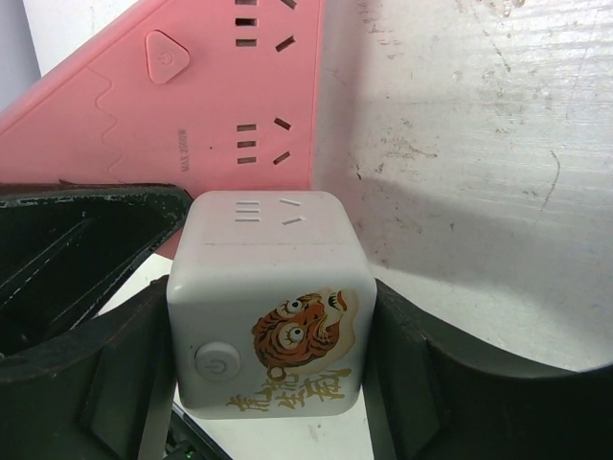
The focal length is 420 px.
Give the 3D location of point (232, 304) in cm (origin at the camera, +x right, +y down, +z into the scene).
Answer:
(-1.9, 1.9, 10.6)

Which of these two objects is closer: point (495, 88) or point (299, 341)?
point (299, 341)

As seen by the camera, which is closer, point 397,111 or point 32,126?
point 32,126

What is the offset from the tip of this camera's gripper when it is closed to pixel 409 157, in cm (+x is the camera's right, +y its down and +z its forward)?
(5.5, -4.7, 2.1)

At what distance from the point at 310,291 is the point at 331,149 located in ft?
0.342

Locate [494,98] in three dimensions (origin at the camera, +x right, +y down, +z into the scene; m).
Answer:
(0.062, -0.044, 0.142)

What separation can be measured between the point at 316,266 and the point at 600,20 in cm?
10.3

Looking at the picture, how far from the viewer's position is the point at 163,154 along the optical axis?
0.142 metres

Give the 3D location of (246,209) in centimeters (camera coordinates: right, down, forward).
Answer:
(-2.0, -0.7, 13.6)

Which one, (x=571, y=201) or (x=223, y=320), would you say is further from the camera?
(x=571, y=201)

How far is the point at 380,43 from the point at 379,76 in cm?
1.2

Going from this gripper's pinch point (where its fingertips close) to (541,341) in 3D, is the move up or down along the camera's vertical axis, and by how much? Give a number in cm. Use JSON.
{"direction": "down", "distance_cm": 2.2}

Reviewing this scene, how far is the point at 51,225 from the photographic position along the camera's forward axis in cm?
13.0

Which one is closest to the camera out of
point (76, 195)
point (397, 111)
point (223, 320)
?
point (223, 320)

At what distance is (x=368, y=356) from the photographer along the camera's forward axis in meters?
0.123

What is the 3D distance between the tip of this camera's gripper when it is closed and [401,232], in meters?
0.066

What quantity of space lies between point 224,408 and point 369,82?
134mm

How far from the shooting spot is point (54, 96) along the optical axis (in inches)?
4.80

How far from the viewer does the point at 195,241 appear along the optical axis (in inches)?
4.60

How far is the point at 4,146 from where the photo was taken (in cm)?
12.1

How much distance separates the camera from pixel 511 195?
0.483 ft

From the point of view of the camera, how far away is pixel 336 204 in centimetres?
14.3

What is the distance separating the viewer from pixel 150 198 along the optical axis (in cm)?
14.3

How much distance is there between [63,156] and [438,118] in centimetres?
13.1

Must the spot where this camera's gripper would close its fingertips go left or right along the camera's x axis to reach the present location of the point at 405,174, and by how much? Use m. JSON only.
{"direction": "right", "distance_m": 0.054}

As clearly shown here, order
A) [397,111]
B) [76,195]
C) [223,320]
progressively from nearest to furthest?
[223,320], [76,195], [397,111]

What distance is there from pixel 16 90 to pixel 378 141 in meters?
0.498
